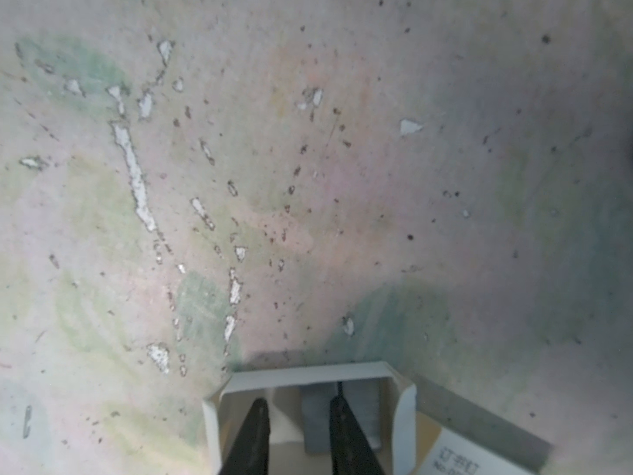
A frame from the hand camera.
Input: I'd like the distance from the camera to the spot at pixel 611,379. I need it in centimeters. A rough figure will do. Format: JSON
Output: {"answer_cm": 11}
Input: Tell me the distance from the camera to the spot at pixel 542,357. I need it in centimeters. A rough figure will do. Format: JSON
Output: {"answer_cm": 11}
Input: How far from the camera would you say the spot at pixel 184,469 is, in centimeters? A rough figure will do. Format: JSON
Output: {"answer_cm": 11}
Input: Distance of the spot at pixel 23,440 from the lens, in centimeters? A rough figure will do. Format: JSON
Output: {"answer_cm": 10}
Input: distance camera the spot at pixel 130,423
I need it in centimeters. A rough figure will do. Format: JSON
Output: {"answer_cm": 10}
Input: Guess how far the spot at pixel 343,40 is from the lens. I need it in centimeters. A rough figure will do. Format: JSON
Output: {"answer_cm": 9}
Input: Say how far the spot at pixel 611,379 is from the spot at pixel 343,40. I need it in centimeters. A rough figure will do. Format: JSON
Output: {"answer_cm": 14}
